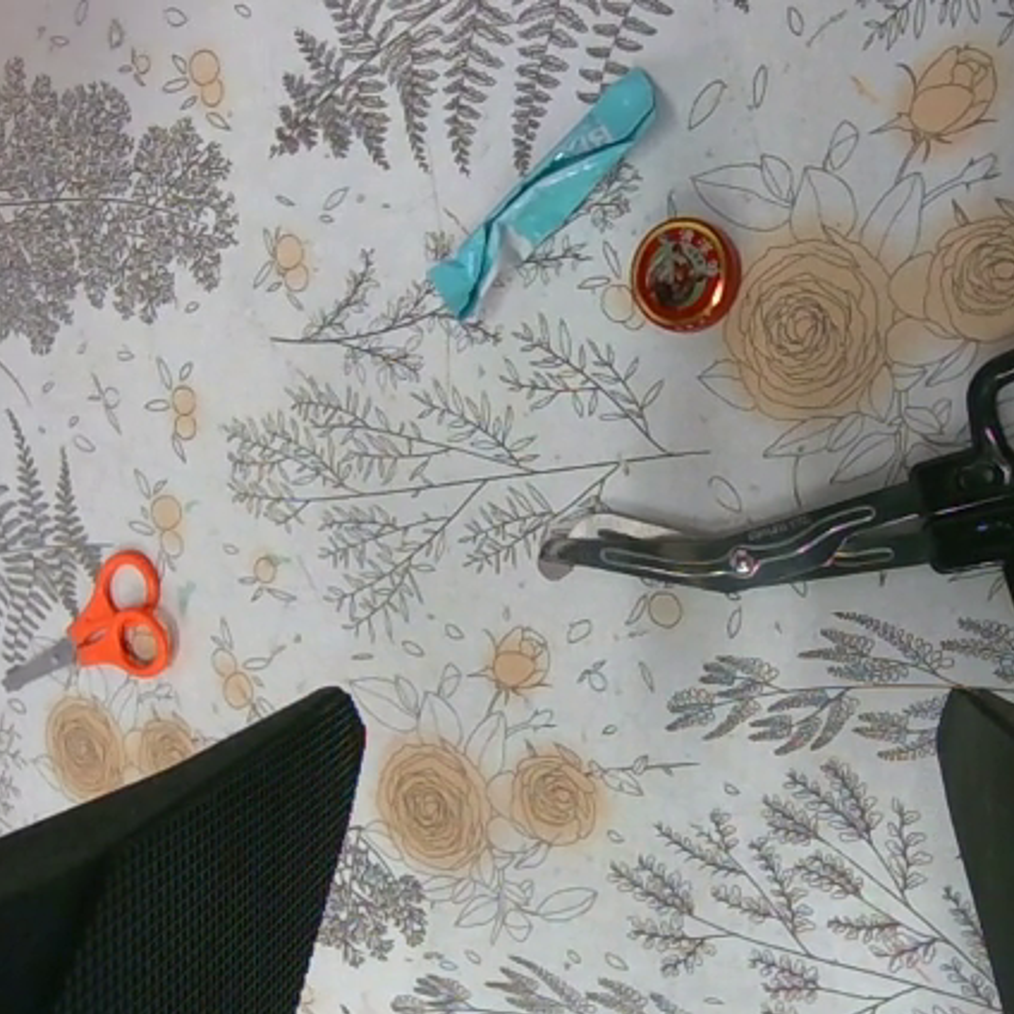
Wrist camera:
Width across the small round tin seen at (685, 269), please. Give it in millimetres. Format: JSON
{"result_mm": 26}

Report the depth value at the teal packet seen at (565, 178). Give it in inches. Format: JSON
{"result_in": 9.6}

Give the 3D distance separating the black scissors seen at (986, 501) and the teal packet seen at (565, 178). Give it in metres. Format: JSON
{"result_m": 0.123}

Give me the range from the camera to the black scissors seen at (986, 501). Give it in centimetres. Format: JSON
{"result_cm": 22.4}

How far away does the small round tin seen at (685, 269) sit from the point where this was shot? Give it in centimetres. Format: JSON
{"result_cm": 24.0}

